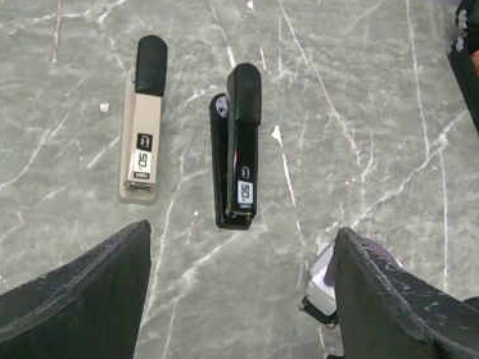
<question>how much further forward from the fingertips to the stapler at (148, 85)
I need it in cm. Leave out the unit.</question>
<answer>25.6</answer>
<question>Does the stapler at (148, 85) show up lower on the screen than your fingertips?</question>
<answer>no</answer>
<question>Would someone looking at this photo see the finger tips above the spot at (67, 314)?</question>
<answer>yes</answer>
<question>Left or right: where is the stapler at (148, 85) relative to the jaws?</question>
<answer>left</answer>
